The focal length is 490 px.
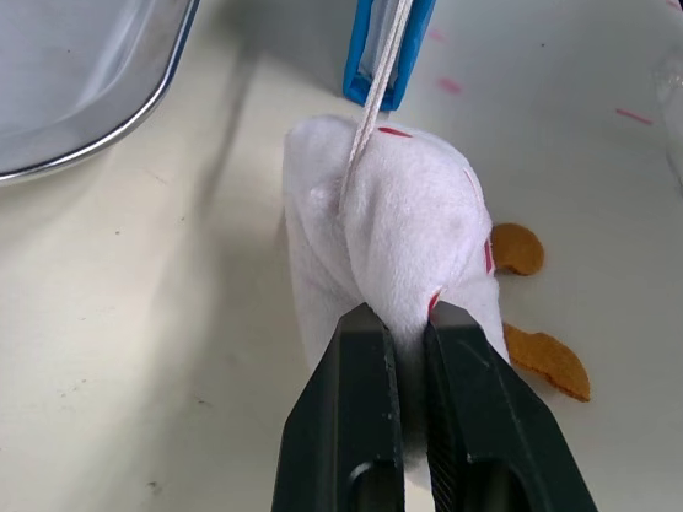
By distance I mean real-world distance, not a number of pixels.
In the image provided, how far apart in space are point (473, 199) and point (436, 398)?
0.040 metres

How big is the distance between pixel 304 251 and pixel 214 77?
0.085 metres

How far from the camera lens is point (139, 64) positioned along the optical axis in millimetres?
136

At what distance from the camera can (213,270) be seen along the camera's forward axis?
125 millimetres

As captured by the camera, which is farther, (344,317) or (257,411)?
(257,411)

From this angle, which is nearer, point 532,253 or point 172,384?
point 172,384

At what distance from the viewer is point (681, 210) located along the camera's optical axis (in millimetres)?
172

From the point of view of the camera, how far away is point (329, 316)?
0.099m

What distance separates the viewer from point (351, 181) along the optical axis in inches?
3.62

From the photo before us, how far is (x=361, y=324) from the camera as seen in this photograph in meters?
0.079

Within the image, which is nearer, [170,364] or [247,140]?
[170,364]

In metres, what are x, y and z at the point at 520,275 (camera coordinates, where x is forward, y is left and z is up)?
(0.145, -0.054, -0.006)

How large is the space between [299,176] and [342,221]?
1.7 cm

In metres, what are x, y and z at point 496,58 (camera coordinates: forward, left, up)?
(0.193, -0.062, 0.079)

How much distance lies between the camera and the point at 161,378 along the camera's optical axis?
0.359ft

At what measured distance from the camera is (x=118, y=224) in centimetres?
12.7
